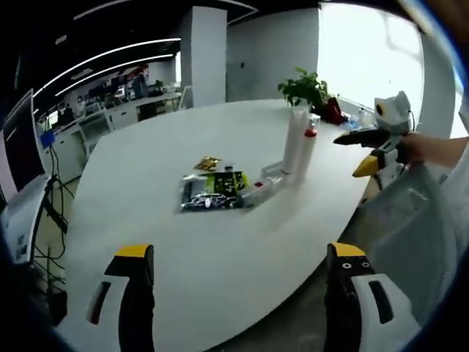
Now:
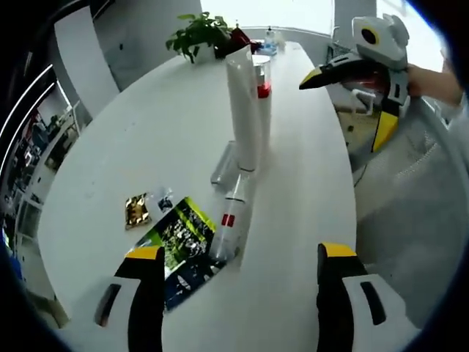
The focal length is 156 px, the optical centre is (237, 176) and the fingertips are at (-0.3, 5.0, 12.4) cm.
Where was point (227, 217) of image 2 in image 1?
[258, 183]
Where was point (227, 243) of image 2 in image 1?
[250, 196]
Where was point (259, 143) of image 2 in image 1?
[297, 159]
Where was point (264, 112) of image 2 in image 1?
[307, 146]
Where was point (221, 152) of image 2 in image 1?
[275, 161]
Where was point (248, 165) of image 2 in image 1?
[285, 169]
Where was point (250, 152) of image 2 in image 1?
[289, 161]
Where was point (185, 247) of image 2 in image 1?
[225, 189]
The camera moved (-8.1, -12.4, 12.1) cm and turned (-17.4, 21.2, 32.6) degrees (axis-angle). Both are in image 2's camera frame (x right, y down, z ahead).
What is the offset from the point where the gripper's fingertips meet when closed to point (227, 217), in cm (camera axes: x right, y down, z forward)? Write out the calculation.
Match in image 1: (258, 183)
Lens distortion: small
Without the rotation = (258, 183) rotated by (17.4, -21.2, -32.6) degrees = (188, 140)
Disparity in y = 140 - 217 = -77 px
Pixels from centre = 140 - 176 = -36 px
Depth = (focal length · move down - pixels from centre · move ahead) / disparity = (156 · (-12.4) - (-36) · 12.1) / (-77) = (-1934.4 - (-435.6)) / (-77) = -1498.8 / (-77) = 19.5 cm
Right of the camera ≈ -1.3 cm
Down from the camera ≈ 5.4 cm
Offset = (right, down, depth) - fingertips = (-1.3, 5.4, 19.5) - (-0.3, 5.0, 12.4) = (-1.0, 0.4, 7.1) cm
Would the fingertips close on that exact spot? no
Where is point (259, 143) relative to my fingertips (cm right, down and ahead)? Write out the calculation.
Match in image 1: (297, 159)
Lens distortion: too large to triangulate
Estimated depth ≈ 20.0 cm
Right of the camera = (x - centre x) · depth / focal length = (259 - 237) · 20.0 / 156 = 2.8 cm
Down from the camera = (y - centre y) · depth / focal length = (143 - 176) · 20.0 / 156 = -4.2 cm
Offset = (right, down, depth) - fingertips = (2.8, -4.2, 20.0) - (-0.3, 5.0, 12.4) = (3.1, -9.2, 7.6) cm
Would the fingertips close on that exact spot? no
